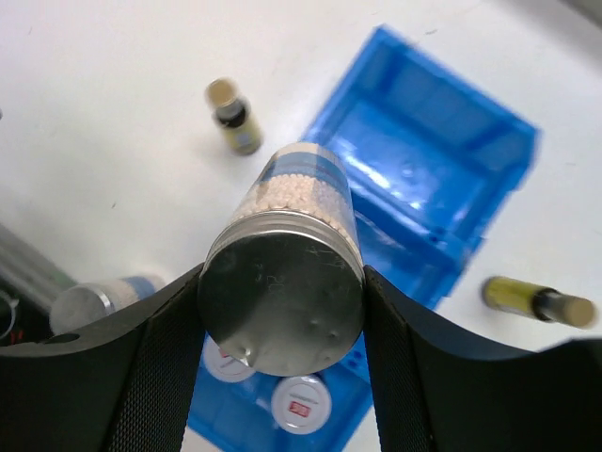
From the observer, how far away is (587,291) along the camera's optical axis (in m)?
0.481

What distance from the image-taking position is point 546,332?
47.9 centimetres

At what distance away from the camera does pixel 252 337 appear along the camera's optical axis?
127 mm

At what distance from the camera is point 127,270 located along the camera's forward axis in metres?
0.486

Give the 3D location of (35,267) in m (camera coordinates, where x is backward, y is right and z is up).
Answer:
(-0.501, -0.366, -0.050)

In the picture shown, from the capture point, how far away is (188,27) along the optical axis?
0.501 m

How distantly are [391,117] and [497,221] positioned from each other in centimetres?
19.7

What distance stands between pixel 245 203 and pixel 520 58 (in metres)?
0.526

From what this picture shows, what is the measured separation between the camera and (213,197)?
0.490m

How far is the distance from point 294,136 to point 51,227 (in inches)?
13.76

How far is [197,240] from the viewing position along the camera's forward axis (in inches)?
19.19

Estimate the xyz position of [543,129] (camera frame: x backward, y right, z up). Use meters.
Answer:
(-0.492, 0.326, 0.138)

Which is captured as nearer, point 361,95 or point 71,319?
point 71,319

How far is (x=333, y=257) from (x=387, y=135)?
1.350 feet

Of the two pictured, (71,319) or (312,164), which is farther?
(71,319)

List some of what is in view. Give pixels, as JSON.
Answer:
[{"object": "clear bottle", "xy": [299, 193]}]

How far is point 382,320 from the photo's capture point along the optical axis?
0.106 m

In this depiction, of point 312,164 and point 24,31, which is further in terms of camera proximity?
point 24,31
